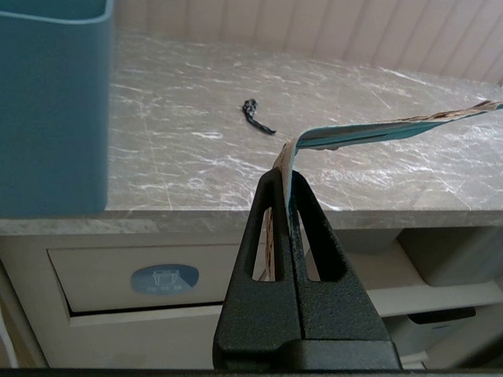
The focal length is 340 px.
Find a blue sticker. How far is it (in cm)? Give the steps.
Location: (164, 279)
Opposite edges: (131, 279), (197, 279)
Span in pixels = 197 − 131 = 66 px
True span ≈ 10.1 cm
Distance from the camera = focal length × true span / span in pixels = 340 × 10.1 / 66 = 52.0 cm
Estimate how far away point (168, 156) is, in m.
0.410
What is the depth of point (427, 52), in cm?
86.9
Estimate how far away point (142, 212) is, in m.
0.339
